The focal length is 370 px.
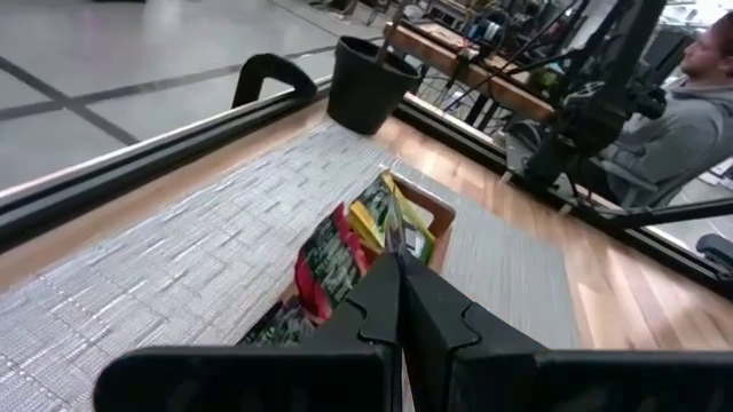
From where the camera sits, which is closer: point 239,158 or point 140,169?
point 140,169

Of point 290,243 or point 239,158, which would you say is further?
point 239,158

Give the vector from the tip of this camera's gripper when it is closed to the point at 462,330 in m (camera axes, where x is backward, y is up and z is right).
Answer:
(0.046, -0.002, 0.006)

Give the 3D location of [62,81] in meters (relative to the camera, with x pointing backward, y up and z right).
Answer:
(-1.814, 0.629, -1.519)

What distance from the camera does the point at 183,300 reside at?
0.729 feet

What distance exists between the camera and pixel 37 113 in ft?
5.134

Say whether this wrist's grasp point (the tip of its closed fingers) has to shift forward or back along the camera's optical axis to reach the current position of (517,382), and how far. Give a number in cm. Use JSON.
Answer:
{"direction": "back", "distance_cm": 6.8}

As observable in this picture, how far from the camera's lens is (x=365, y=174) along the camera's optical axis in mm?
437

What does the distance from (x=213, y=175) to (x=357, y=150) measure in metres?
0.201

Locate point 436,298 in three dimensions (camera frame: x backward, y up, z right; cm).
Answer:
(-7.6, -1.8, 1.4)

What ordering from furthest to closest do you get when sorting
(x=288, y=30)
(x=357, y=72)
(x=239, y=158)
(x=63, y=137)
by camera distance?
(x=288, y=30) > (x=63, y=137) > (x=357, y=72) > (x=239, y=158)

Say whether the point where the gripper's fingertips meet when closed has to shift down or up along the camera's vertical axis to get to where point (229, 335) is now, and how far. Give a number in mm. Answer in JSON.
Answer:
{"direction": "down", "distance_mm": 56}

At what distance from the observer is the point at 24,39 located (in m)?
1.974

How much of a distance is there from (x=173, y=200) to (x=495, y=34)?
4.826 ft

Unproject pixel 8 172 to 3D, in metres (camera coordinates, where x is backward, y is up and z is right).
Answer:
(-1.273, 0.127, -1.251)

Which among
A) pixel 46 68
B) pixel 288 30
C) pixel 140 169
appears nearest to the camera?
pixel 140 169

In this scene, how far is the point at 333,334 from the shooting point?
6.1cm

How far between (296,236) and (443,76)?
4.715 feet

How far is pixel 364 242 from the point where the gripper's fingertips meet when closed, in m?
0.146

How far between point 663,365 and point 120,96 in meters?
2.373

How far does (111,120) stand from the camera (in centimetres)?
172.0

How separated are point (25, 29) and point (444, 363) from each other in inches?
116.76

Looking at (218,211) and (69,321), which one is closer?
(69,321)

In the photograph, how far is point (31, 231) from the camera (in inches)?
8.45

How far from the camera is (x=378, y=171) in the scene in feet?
1.500

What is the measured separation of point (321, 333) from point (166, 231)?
23.6cm

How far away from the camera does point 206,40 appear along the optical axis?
2.980m
